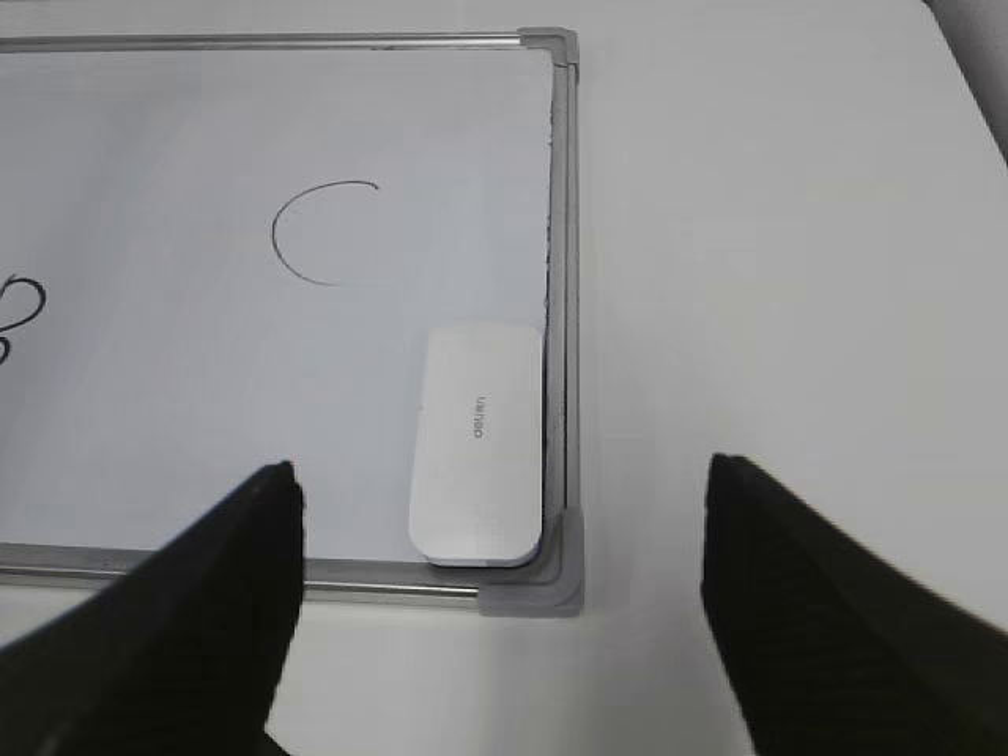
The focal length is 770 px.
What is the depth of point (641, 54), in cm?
60.3
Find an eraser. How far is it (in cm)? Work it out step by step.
Position in the image: (476, 446)
Endpoints: (415, 444), (543, 445)
Size in pixels = sqrt((543 - 415)^2 + (445 - 444)^2) = 128 px
True size ≈ 6.2 cm
Depth = focal length * true size / size in pixels = 770 * 6.2 / 128 = 37.3 cm
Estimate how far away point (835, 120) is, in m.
0.55
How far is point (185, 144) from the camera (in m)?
0.56
